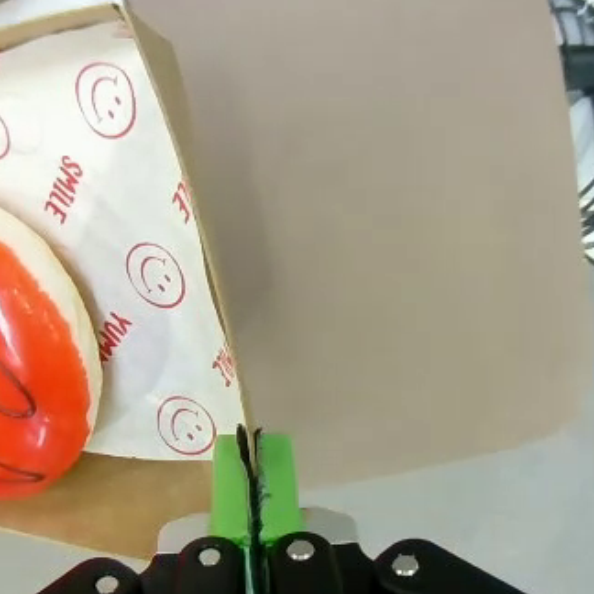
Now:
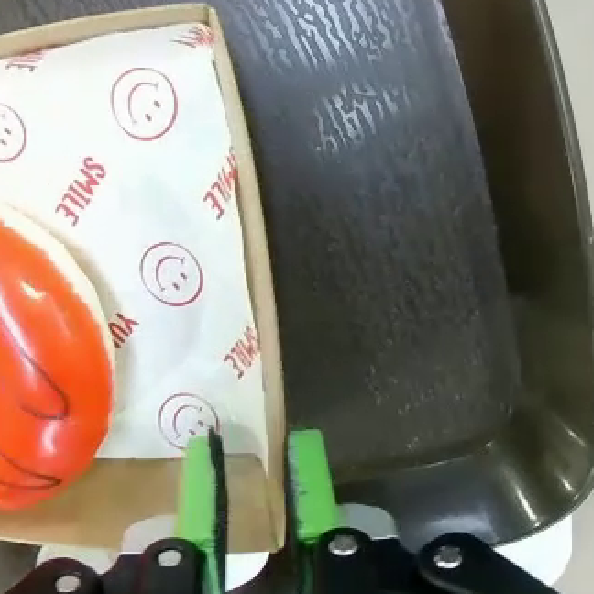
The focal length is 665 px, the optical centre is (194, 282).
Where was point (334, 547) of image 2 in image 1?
on the gripper
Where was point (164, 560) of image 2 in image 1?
on the gripper
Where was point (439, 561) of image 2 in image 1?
on the gripper
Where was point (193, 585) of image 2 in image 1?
on the gripper
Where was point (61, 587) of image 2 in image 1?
on the gripper
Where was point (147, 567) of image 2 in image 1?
on the gripper
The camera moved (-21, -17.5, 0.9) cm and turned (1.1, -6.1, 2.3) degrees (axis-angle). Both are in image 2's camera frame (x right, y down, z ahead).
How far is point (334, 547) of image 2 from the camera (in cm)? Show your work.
Same point in image 1: it moves with the camera, so can't triangulate
Depth ≈ 10.6 cm
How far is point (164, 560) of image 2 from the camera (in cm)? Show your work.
Same point in image 1: it moves with the camera, so can't triangulate
Depth ≈ 10.6 cm
